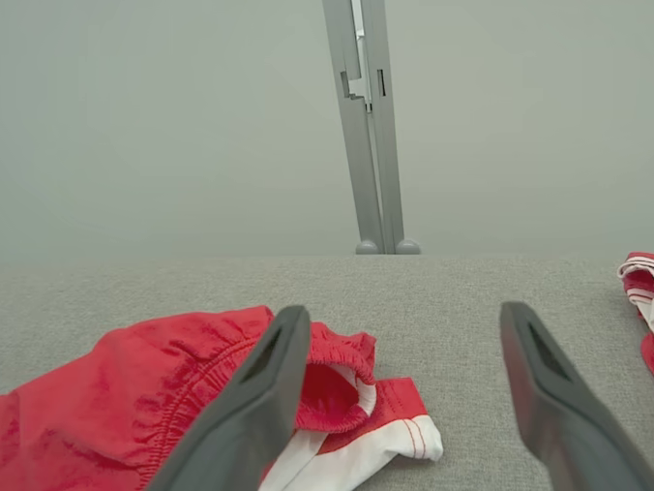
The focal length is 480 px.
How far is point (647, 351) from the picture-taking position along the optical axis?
27.8 cm

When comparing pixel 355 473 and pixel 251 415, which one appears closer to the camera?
pixel 251 415

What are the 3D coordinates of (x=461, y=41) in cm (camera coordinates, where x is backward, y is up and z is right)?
(-62.5, 26.7, 17.7)

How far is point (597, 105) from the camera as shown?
23.91 inches

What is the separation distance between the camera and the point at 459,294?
1.253 feet

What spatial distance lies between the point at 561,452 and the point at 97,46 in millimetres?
873

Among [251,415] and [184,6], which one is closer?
[251,415]

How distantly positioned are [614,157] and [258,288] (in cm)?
52.3

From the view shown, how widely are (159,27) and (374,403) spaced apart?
2.217 feet

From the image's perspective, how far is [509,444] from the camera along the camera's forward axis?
24.1 centimetres

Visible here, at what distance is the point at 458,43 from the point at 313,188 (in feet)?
0.998

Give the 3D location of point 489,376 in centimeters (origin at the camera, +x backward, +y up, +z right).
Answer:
(-28.8, -8.3, 10.2)

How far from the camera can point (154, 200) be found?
0.885 m

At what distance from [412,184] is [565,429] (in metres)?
0.687

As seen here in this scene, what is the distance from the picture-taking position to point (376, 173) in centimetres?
74.7

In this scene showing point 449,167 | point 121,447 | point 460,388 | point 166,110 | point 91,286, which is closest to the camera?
point 121,447

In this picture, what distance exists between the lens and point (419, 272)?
0.431 meters

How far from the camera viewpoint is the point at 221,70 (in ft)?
2.438

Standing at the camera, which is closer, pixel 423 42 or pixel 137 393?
pixel 137 393

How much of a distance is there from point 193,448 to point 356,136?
0.689m

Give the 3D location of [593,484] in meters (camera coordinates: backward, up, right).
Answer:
(-0.060, -0.033, 0.037)

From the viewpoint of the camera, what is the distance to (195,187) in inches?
33.44

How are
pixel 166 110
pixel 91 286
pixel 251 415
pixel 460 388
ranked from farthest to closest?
pixel 166 110 → pixel 91 286 → pixel 460 388 → pixel 251 415
